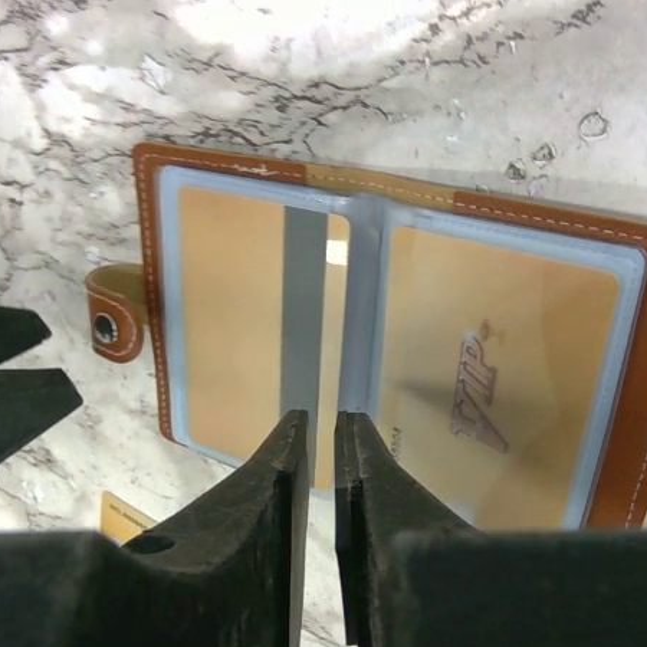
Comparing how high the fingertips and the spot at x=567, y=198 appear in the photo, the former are lower.
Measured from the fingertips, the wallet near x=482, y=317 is 4.6 centimetres away.
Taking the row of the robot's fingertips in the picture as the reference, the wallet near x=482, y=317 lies above it.
